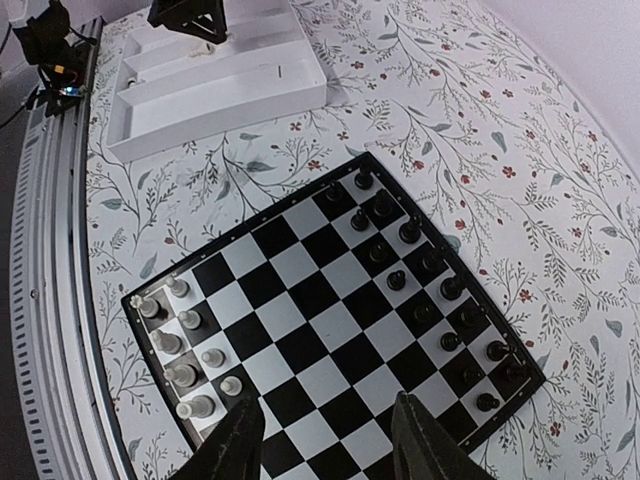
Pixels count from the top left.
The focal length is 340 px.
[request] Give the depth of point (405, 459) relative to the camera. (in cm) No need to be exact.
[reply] Point (405, 459) sits 8 centimeters from the camera.
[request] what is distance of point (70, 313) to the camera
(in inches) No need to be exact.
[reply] The camera is separated from point (70, 313) by 11 inches.
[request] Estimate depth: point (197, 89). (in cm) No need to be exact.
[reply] Point (197, 89) sits 40 centimeters from the camera.
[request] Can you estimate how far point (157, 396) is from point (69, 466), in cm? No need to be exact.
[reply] The actual distance between point (69, 466) and point (157, 396) is close to 14 centimeters.
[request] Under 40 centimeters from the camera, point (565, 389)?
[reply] Yes
